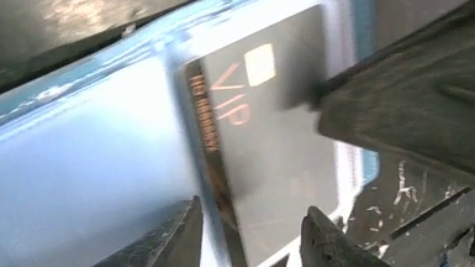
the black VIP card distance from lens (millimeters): 163
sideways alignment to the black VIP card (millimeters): right: 6
